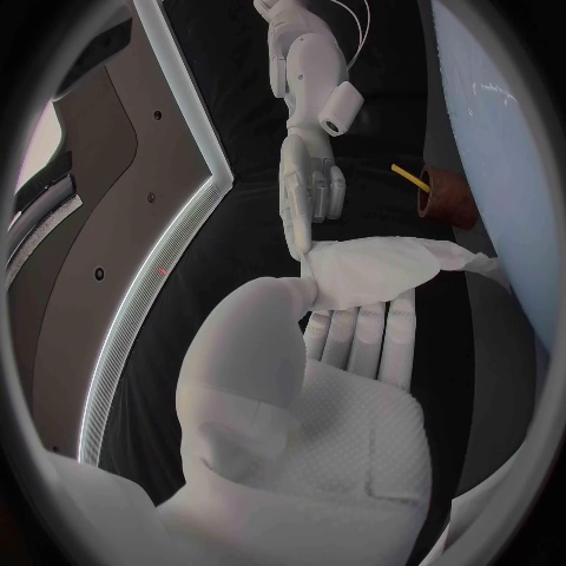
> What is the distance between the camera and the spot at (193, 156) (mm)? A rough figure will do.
1083 millimeters
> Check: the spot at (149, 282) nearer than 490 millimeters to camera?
no
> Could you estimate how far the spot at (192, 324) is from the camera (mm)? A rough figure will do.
831 millimeters
